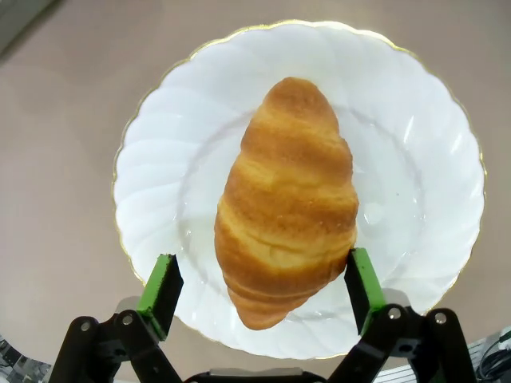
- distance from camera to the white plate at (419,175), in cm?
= 13
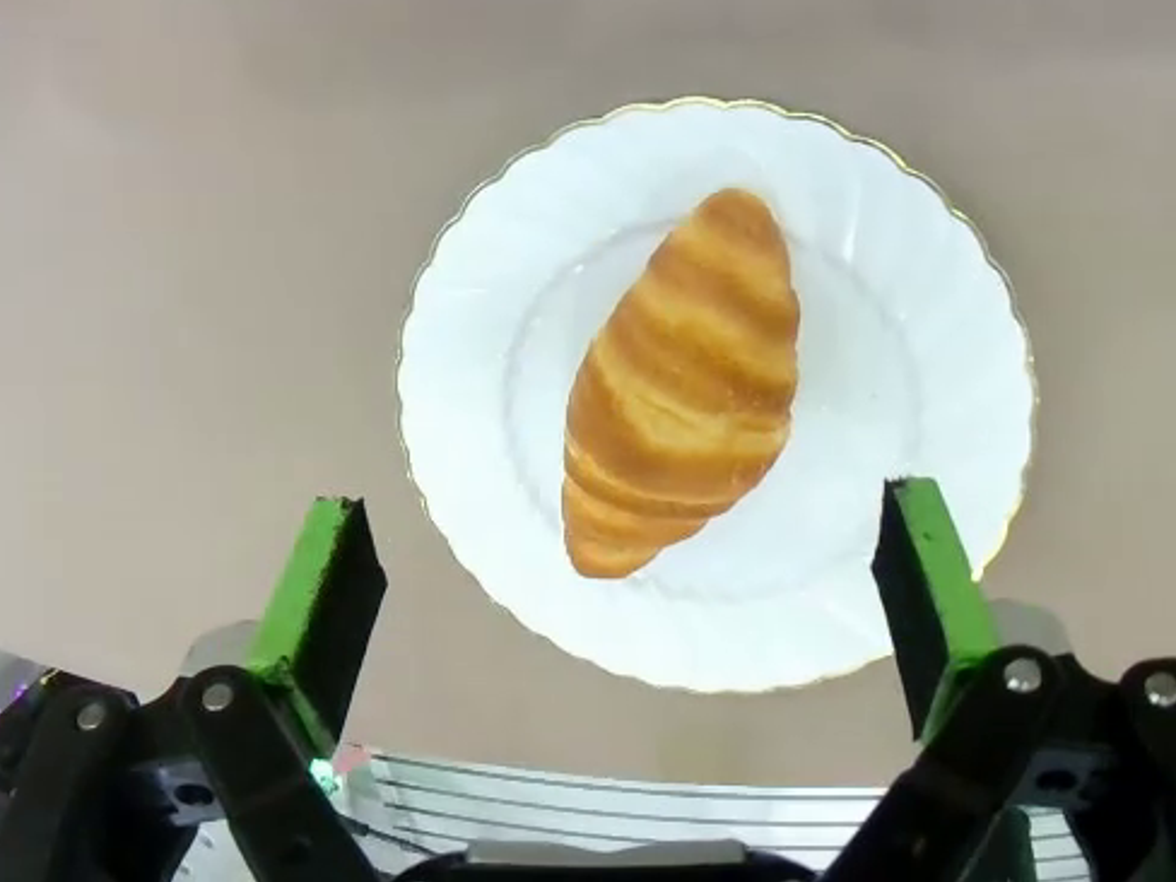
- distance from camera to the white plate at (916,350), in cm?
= 27
